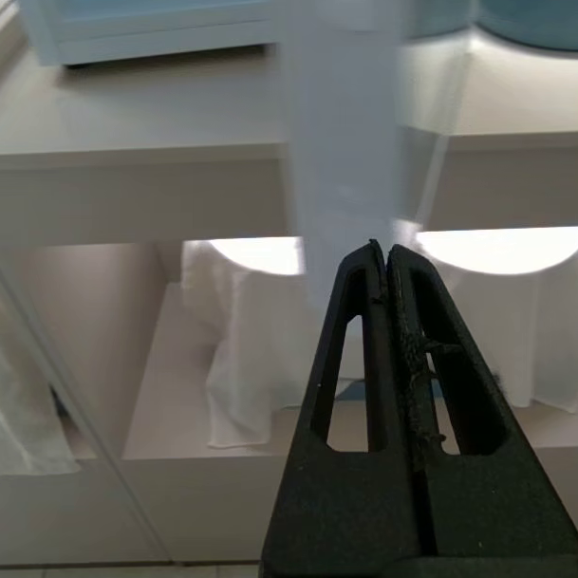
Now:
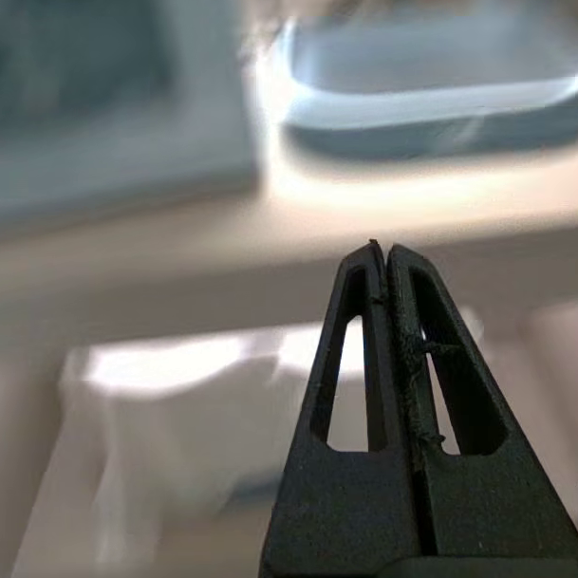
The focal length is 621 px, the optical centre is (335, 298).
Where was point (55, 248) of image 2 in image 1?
[245, 108]
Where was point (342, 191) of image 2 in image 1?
[551, 72]
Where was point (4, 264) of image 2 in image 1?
[193, 121]
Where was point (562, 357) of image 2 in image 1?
out of view
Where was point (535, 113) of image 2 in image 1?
out of view
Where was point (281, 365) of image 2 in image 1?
hidden
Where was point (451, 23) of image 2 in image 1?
out of view
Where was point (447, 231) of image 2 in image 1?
out of view
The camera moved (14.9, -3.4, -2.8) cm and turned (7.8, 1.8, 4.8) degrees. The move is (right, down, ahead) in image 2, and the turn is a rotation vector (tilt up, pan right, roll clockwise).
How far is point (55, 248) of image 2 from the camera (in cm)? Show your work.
Same point in image 1: (245, 108)
Lens distortion: small
Corrected for the turn = (245, 108) rotated by (-7.8, -1.8, -4.8) degrees = (216, 205)
Shift in x = 216 - 55 = 161 px
Pixels from centre = 216 - 335 = -119 px
Depth = (focal length * move right - pixels from centre * move ahead) / shift = (621 * 14.9 - (-119) * (-2.8)) / 161 = (9252.9 - 333.2) / 161 = 8919.7 / 161 = 55.4 cm
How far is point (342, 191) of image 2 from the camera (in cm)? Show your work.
Same point in image 1: (551, 72)
Lens distortion: small
Corrected for the turn = (551, 72) rotated by (-7.8, -1.8, -4.8) degrees = (506, 150)
Shift in x = 506 - 342 = 164 px
Pixels from centre = 506 - 335 = 171 px
Depth = (focal length * move right - pixels from centre * move ahead) / shift = (621 * 14.9 - 171 * (-2.8)) / 164 = (9252.9 - (-478.8)) / 164 = 9731.7 / 164 = 59.3 cm
